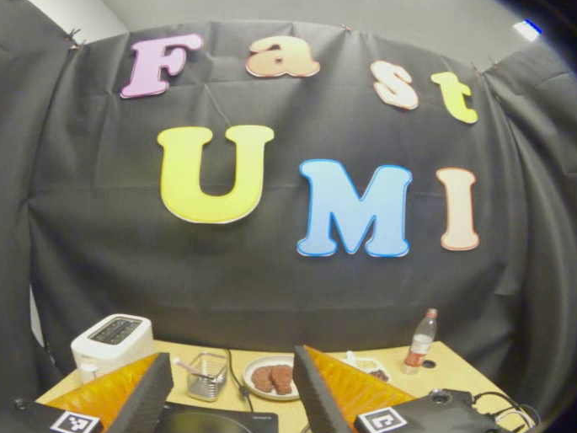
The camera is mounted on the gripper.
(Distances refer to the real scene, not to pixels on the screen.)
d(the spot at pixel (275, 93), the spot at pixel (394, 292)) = 825 millimeters.
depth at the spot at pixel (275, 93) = 809 millimeters.
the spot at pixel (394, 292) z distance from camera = 813 millimeters.
